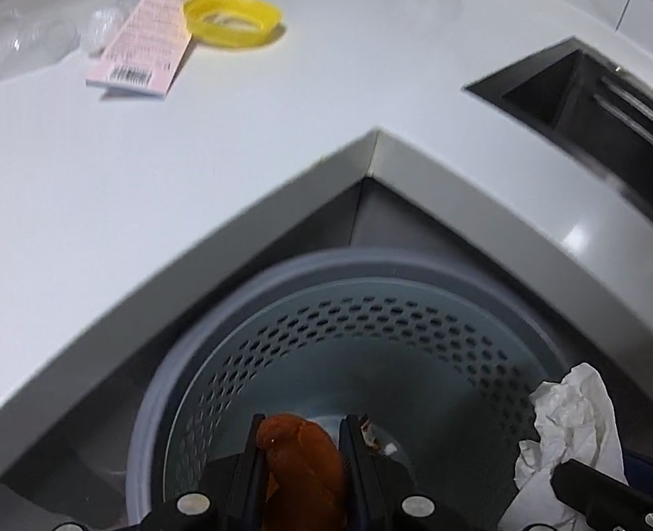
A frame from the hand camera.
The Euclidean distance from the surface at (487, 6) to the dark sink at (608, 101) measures 21.8 cm.
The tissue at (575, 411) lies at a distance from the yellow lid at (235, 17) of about 35.4 cm.
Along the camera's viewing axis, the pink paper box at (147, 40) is 24.5 cm out.
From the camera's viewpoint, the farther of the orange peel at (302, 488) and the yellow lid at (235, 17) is the yellow lid.
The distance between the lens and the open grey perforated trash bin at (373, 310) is 27.9 cm.
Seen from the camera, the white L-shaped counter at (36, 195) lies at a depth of 17.1 cm.
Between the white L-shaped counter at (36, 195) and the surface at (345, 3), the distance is 35.5 cm.
